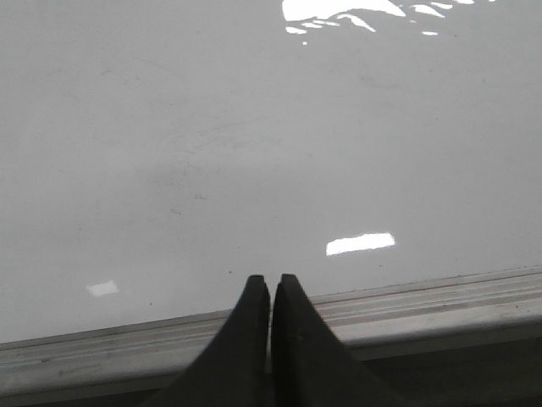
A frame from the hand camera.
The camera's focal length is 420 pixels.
<question>Roughly how far is the spot at (247, 387) from the spot at (237, 373) in the actual scene? (Unit: millimetres) Answer in a sentence.</question>
<answer>The direct distance between the spot at (247, 387) and the spot at (237, 373) works out to 4 mm.</answer>
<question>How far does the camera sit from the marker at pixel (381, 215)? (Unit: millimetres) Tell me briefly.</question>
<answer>This photo doesn't show any marker.</answer>
<question>Find the whiteboard and give the pixel.</question>
<answer>(253, 126)</answer>
<question>Report the depth value at the grey rail at pixel (406, 297). (Unit: millimetres) Answer in a sentence.</question>
<answer>The camera's distance to the grey rail at pixel (406, 297) comes out to 171 mm.</answer>
<question>Estimate depth: the spot at (120, 215). (Unit: millimetres) Answer in a sentence.</question>
<answer>Looking through the camera, the spot at (120, 215) is about 182 mm away.</answer>
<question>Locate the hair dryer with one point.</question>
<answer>I can't tell, because I don't see any hair dryer.</answer>
